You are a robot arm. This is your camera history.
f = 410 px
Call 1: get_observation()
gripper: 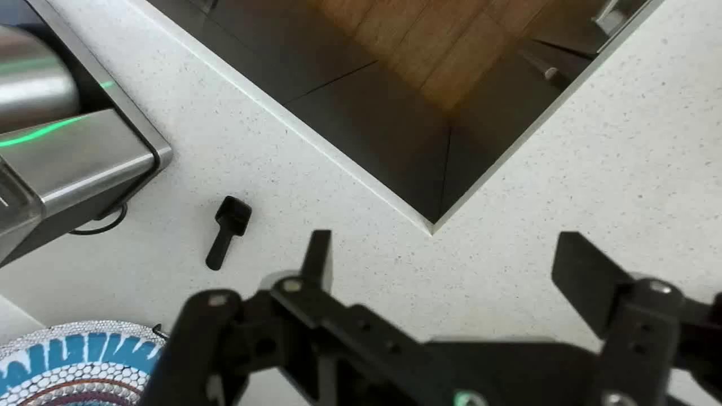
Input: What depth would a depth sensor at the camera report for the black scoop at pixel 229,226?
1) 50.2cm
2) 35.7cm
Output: 1) 50.2cm
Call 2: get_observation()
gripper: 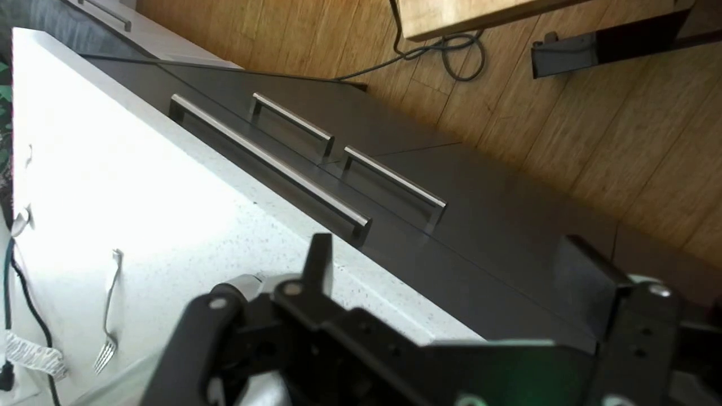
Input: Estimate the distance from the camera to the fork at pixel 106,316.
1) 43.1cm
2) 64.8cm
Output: 2) 64.8cm
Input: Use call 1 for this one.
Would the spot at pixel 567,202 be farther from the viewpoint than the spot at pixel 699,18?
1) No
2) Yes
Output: 2) Yes
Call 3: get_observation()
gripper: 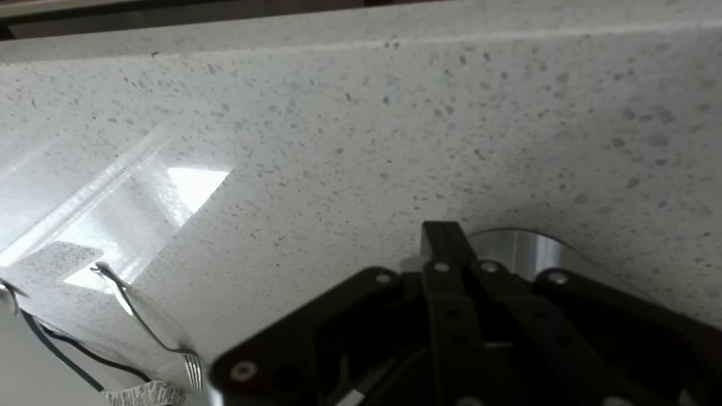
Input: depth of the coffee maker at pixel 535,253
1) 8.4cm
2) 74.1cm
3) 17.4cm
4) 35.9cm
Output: 3) 17.4cm
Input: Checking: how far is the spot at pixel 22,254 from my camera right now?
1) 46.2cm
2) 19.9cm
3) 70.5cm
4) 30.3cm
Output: 1) 46.2cm
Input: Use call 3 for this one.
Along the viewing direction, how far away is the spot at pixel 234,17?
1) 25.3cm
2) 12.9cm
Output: 1) 25.3cm
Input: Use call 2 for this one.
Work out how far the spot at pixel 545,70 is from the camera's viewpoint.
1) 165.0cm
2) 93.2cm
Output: 2) 93.2cm
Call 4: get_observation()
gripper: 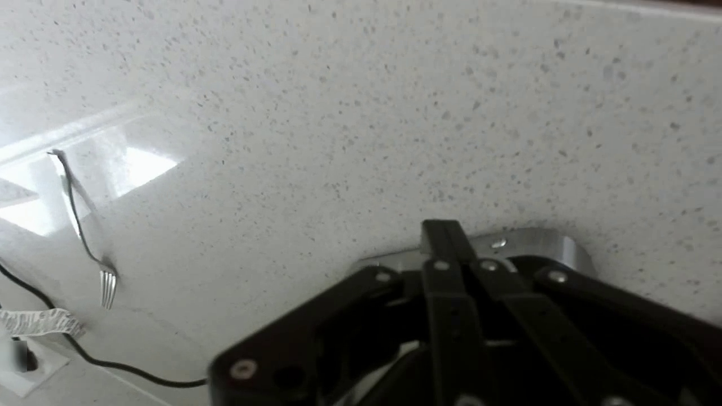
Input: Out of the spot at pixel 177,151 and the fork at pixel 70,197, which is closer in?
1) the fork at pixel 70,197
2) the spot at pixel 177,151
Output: 2) the spot at pixel 177,151
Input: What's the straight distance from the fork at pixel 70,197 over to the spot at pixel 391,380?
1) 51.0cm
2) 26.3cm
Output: 1) 51.0cm
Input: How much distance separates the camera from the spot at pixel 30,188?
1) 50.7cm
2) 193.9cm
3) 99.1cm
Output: 1) 50.7cm
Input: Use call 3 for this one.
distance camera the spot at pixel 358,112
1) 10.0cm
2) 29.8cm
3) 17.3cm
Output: 3) 17.3cm
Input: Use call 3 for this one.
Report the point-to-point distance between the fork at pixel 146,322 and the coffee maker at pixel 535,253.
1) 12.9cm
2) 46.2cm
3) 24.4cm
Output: 2) 46.2cm
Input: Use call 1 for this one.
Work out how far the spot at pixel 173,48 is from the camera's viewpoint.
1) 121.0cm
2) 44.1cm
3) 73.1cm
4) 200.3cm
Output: 2) 44.1cm
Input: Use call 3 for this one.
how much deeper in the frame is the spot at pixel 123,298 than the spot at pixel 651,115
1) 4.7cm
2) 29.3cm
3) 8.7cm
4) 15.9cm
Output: 2) 29.3cm
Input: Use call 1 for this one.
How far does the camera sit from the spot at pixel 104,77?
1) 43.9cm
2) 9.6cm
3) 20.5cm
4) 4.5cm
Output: 1) 43.9cm
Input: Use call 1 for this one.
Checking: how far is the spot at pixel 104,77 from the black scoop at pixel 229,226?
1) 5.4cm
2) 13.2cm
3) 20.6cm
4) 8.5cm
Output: 3) 20.6cm
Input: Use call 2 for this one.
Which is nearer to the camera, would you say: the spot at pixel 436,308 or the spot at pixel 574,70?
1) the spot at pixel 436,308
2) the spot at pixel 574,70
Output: 1) the spot at pixel 436,308
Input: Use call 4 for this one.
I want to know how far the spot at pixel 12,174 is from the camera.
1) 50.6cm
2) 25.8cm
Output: 1) 50.6cm
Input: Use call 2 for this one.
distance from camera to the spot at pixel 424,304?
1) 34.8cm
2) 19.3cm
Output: 1) 34.8cm
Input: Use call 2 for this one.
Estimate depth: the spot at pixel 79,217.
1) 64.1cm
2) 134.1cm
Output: 1) 64.1cm
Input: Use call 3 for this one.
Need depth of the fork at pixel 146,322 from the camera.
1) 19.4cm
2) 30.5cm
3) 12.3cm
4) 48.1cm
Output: 4) 48.1cm
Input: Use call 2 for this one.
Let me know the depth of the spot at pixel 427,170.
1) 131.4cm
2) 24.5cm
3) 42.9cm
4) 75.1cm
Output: 4) 75.1cm
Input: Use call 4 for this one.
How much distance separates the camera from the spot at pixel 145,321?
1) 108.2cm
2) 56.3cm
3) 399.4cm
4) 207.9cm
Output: 2) 56.3cm
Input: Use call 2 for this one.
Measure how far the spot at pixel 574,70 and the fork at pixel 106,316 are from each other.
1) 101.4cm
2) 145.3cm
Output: 1) 101.4cm
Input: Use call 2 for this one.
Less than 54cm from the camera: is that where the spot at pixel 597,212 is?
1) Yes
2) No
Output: 2) No
